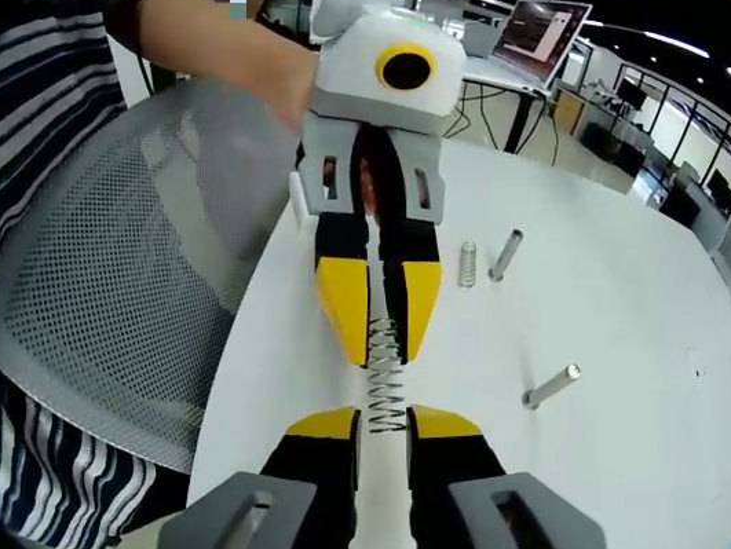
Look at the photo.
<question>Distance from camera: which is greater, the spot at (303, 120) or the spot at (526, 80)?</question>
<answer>The spot at (526, 80).</answer>
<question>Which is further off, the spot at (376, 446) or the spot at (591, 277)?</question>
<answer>The spot at (591, 277).</answer>
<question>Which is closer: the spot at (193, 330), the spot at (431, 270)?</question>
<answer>The spot at (431, 270).</answer>
